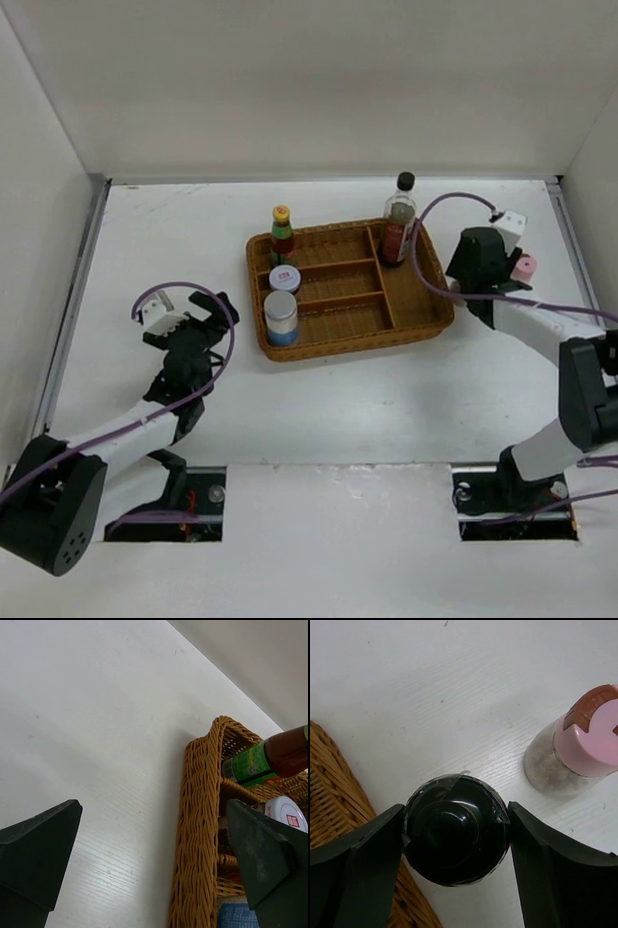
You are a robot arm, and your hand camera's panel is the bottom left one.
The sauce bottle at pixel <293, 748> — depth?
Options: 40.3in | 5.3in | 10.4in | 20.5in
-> 10.4in
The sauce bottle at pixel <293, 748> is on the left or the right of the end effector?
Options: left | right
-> right
